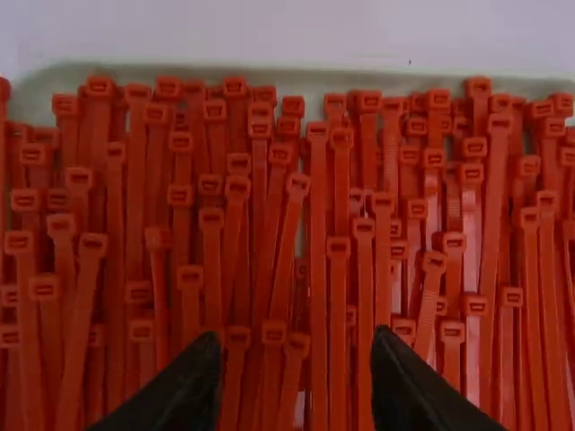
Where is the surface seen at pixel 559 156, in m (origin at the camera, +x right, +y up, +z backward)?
(0.115, 0.027, -0.151)

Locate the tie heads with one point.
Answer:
(297, 180)

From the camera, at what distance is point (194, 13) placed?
149mm

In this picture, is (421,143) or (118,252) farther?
(421,143)

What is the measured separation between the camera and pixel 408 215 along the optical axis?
0.141 meters

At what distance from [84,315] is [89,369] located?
0.066 feet

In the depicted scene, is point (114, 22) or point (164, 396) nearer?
point (164, 396)

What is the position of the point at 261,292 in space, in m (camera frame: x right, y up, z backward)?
(-0.013, -0.028, -0.133)

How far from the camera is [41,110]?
5.21 inches

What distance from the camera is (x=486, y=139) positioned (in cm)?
14.5

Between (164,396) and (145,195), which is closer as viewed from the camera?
(164,396)

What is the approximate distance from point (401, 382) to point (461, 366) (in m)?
0.091

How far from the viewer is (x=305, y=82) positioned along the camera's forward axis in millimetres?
146

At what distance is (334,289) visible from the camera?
13.6 cm

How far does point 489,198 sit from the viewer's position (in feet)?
0.469

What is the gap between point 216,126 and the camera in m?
0.137

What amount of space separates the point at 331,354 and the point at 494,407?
0.070 metres

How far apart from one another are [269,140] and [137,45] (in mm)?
70
